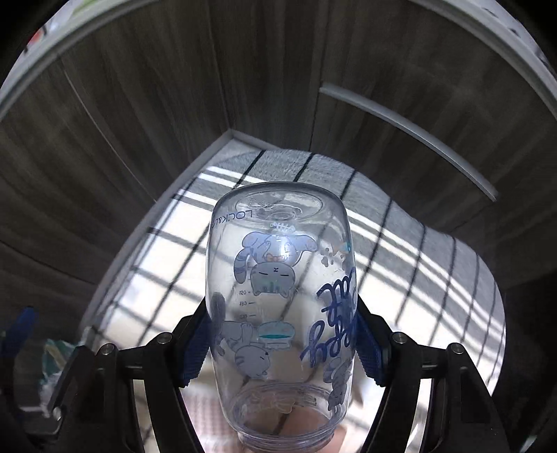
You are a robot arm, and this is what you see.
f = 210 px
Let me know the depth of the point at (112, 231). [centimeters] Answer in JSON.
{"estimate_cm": 54.7}
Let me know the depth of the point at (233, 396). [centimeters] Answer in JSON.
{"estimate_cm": 7.2}
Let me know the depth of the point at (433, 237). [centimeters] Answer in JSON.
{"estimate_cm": 24.1}
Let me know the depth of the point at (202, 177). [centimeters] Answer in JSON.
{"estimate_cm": 26.7}
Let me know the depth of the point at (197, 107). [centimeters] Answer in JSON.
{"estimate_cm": 60.4}
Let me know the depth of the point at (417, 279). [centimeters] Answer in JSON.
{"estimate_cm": 22.0}
